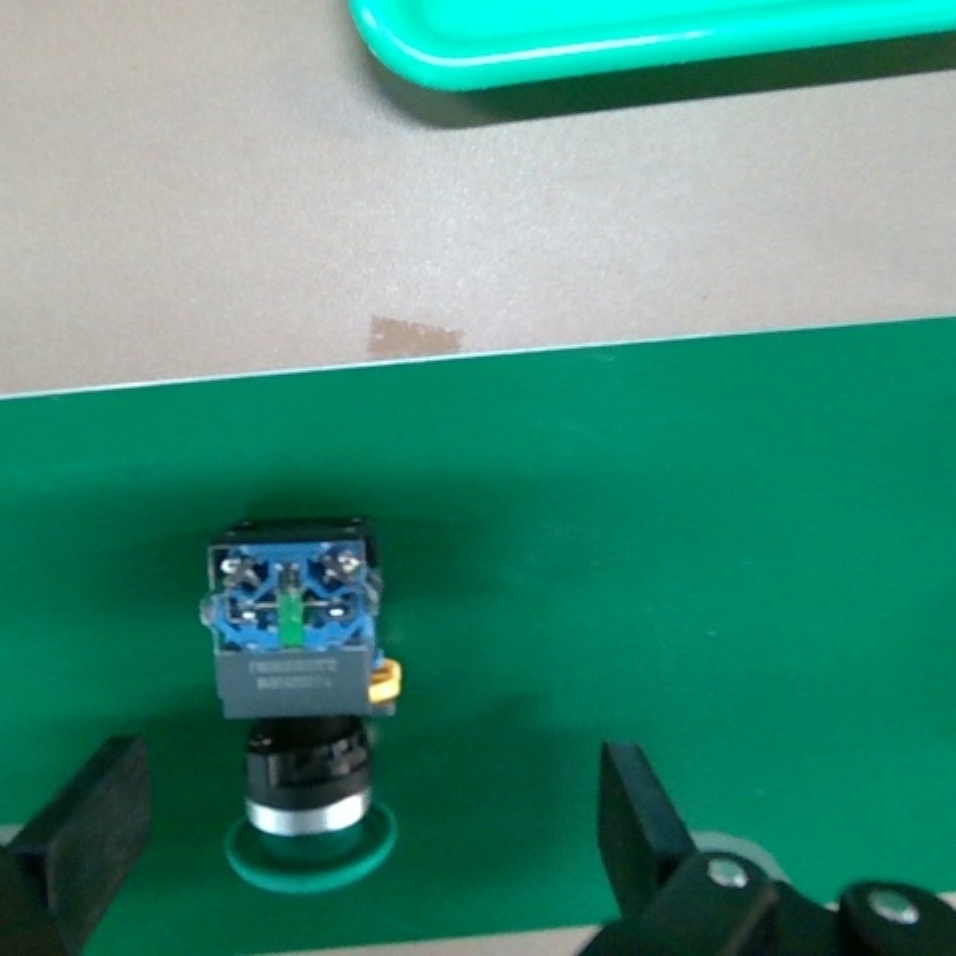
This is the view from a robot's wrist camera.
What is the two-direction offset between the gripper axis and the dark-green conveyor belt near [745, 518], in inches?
right 3.4 in and up 1.9 in

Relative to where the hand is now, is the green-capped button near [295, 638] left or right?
left

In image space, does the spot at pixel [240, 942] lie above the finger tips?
no

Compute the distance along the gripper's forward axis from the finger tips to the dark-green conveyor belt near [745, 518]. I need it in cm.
approx. 2.7 cm

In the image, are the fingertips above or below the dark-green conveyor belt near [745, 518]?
below

